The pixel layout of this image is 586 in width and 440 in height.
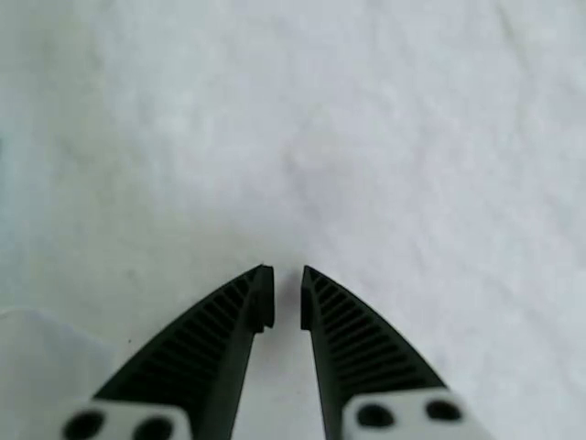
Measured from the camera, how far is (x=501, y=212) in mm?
161

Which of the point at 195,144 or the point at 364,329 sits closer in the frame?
the point at 364,329

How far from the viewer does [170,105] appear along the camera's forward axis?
5.77 inches

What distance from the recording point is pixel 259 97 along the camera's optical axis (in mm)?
151

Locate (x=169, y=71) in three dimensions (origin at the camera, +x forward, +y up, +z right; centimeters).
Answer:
(14.6, 5.0, -4.0)

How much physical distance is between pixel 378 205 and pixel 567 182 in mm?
74

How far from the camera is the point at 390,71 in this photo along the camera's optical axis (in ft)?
0.502

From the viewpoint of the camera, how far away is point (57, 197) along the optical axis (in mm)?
148

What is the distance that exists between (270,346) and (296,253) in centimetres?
3.7

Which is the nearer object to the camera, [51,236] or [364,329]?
[364,329]

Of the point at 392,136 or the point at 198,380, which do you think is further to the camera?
the point at 392,136

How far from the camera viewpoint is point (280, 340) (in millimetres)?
158

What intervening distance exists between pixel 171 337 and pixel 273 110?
3.49 inches

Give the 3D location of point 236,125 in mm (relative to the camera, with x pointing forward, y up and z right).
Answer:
(151, 32, -17)

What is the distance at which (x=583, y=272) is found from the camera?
0.164 m

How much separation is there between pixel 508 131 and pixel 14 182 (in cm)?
18.2

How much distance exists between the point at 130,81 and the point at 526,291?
16.7cm

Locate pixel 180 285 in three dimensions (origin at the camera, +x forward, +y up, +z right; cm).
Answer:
(15.3, -2.6, -3.8)

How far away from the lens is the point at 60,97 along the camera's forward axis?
144mm

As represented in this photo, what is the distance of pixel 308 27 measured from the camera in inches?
5.84

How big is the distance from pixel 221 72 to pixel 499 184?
11.2 centimetres
